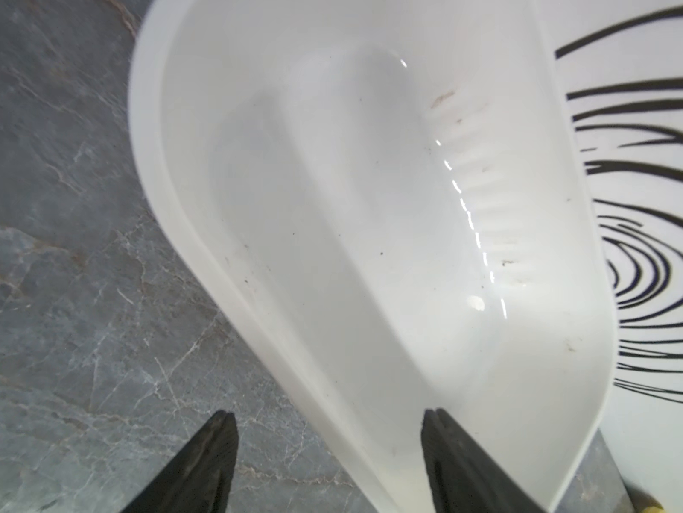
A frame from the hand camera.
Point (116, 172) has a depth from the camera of 10.8 centimetres.
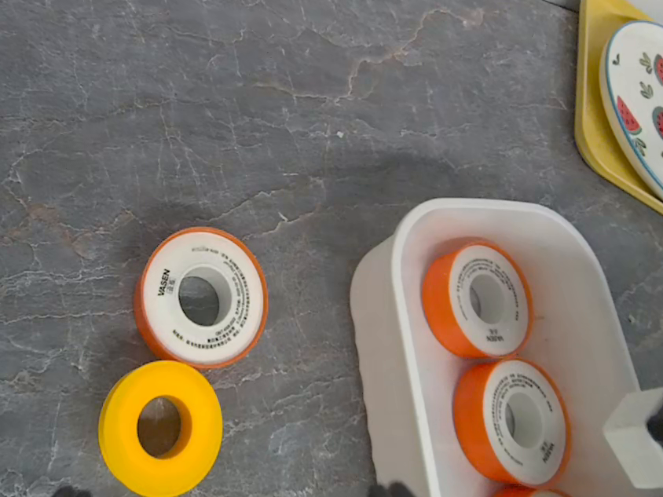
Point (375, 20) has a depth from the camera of 43.5 centimetres.
